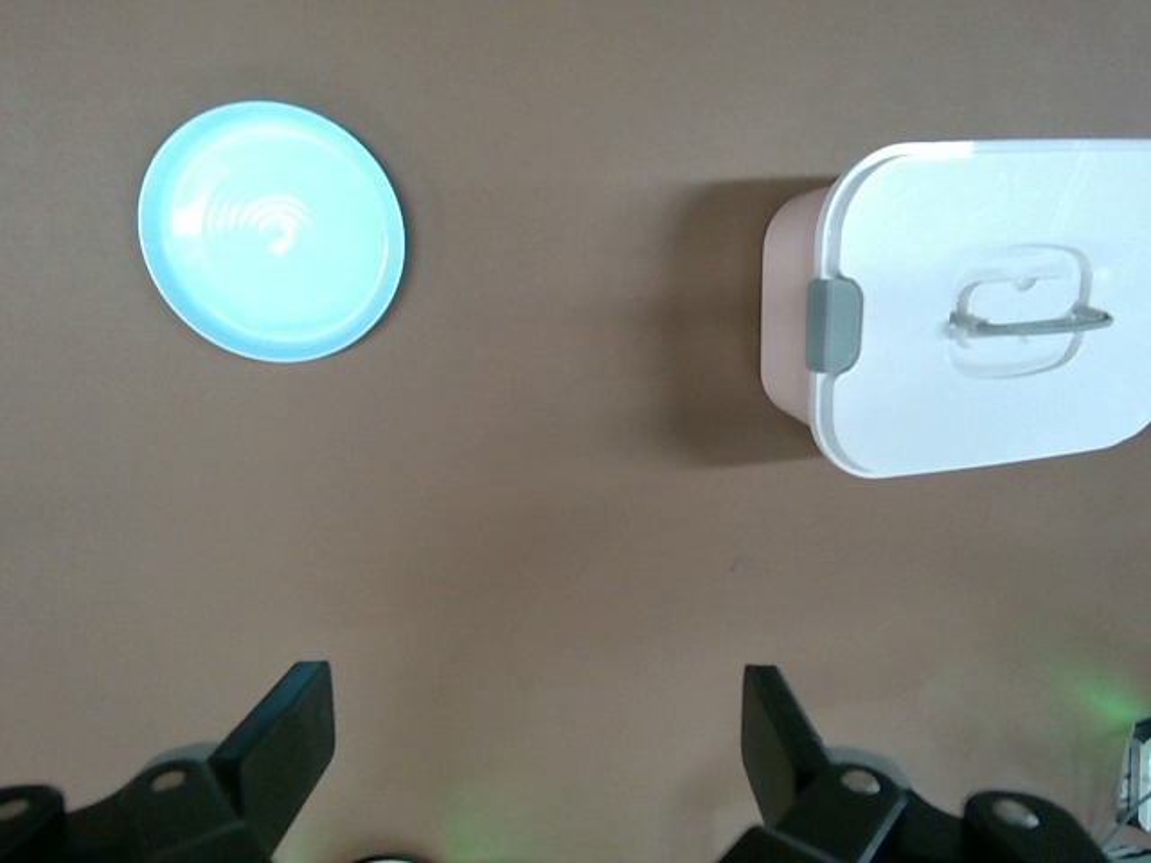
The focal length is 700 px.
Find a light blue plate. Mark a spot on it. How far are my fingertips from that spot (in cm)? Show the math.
Where the fingertips would meet: pixel (537, 702), depth ≈ 16.4 cm
Light blue plate: pixel (270, 214), depth ≈ 52.0 cm
Ahead = object depth − fingertip depth = 52.0 − 16.4 = 35.6 cm
Right of the fingertips ≈ -22.3 cm
Down from the fingertips ≈ -23.1 cm
Distance = √(ahead² + right² + down²) = √(35.6² + (-22.3)² + (-23.1)²) = 47.9 cm
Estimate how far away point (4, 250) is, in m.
0.495
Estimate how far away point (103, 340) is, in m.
0.522
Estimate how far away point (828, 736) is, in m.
0.783
